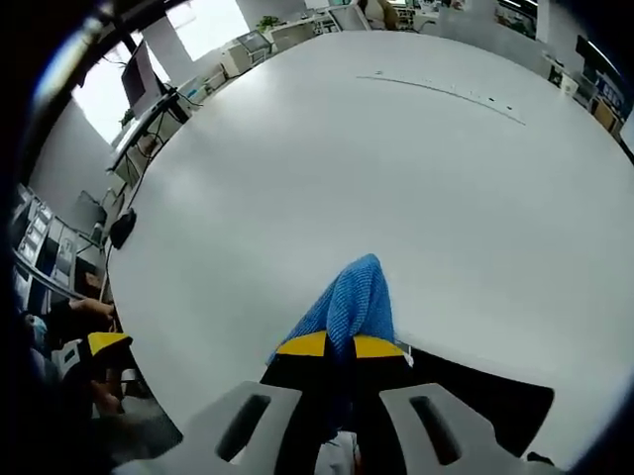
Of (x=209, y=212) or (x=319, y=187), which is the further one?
(x=209, y=212)

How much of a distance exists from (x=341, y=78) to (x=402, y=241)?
334mm

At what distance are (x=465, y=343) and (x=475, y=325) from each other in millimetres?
15

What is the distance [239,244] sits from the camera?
0.182 meters

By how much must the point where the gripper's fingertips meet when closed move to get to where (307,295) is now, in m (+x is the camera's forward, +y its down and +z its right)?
(0.020, -0.016, -0.026)

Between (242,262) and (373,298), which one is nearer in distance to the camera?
(373,298)

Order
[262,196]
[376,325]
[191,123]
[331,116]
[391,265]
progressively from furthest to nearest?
[191,123] > [331,116] > [262,196] > [391,265] > [376,325]

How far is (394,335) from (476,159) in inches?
7.47

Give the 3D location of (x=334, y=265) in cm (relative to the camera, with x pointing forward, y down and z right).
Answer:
(15.4, 1.8, 0.4)

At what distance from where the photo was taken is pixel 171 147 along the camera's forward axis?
0.357 m

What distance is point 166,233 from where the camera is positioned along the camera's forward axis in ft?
0.729

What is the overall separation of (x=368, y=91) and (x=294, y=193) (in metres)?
0.216

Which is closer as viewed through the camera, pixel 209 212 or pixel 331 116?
pixel 209 212

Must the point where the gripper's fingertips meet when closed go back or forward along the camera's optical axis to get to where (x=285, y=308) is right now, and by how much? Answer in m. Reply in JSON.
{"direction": "forward", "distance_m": 0.020}

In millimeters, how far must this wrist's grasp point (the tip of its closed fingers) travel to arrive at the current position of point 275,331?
53

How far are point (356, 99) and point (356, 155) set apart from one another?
0.131m

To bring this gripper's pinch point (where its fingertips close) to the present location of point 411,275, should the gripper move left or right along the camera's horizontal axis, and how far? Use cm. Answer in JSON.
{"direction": "right", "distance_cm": 4.7}

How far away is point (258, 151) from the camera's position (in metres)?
0.237

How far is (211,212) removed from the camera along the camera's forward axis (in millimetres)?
211

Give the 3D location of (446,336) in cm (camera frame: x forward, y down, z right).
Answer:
(11.3, 6.5, 7.9)

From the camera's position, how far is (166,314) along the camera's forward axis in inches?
6.70

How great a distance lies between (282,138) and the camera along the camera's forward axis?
238 millimetres

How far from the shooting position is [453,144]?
17.9 centimetres

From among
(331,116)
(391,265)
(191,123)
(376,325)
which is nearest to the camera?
(376,325)

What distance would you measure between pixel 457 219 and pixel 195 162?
0.367m

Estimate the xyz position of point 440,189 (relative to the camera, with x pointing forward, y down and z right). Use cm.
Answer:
(16.0, -4.5, 9.8)

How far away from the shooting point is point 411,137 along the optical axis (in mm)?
194
